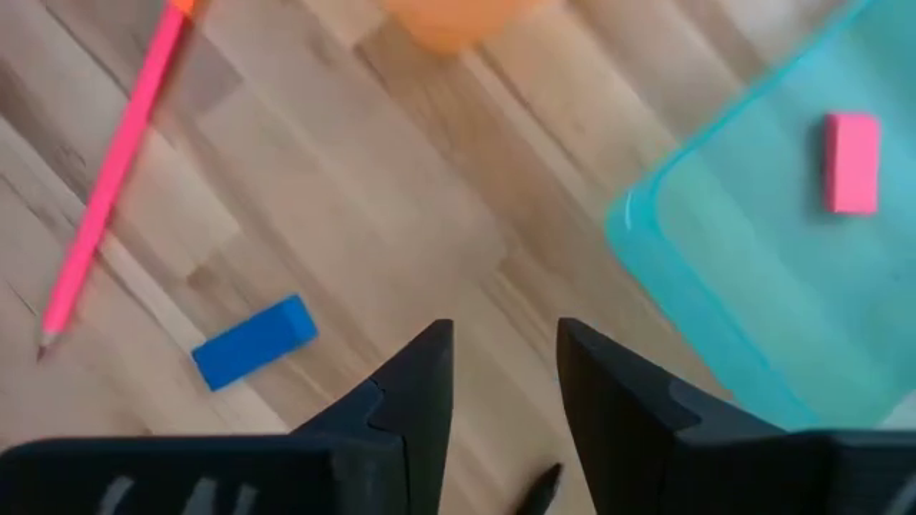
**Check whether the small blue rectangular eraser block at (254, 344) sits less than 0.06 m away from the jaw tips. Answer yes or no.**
no

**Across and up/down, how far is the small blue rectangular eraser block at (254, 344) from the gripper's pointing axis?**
0.102 m left / 0.049 m down

